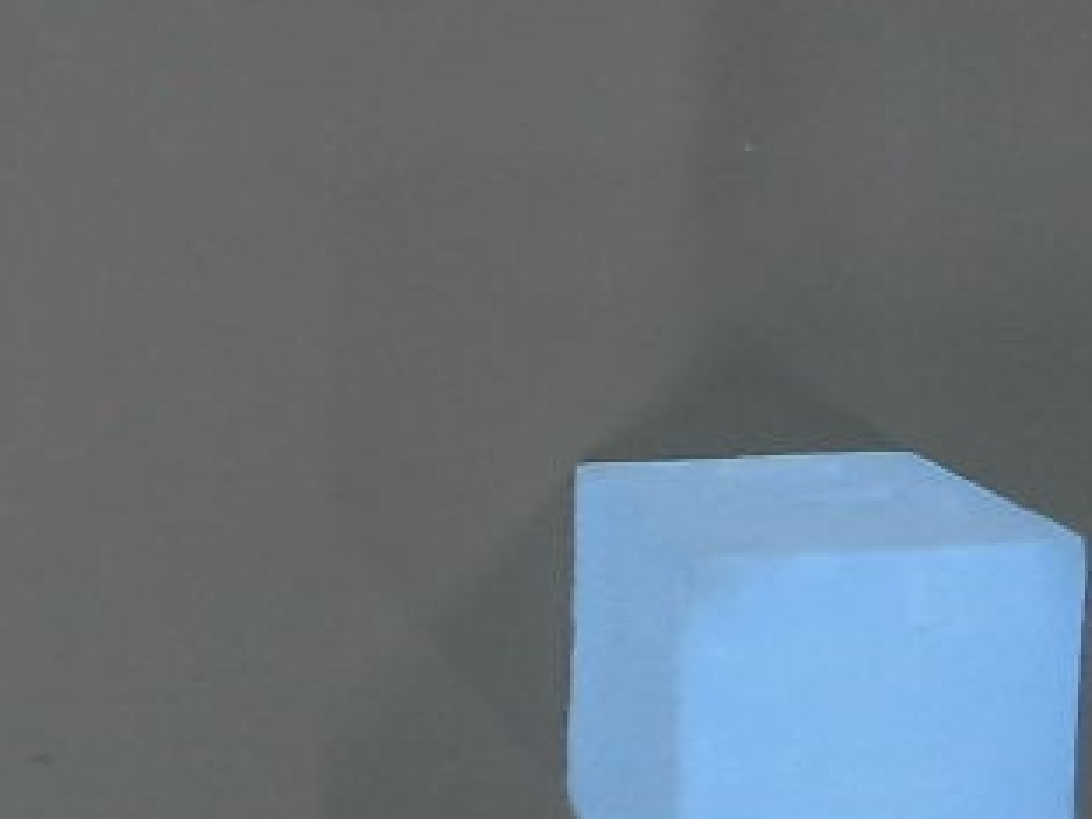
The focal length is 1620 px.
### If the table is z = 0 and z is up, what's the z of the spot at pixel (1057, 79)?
0.0 inches

